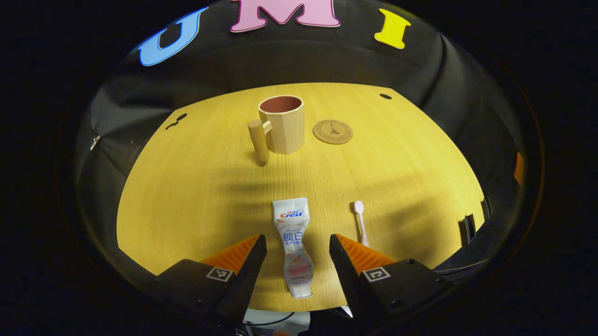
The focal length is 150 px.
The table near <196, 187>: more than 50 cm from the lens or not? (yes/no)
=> no
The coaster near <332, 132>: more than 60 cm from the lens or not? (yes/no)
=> no
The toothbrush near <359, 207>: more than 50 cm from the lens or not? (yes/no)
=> no
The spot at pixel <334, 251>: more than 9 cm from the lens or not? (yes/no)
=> yes
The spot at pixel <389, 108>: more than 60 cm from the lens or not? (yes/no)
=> no
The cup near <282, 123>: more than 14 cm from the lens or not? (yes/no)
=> yes
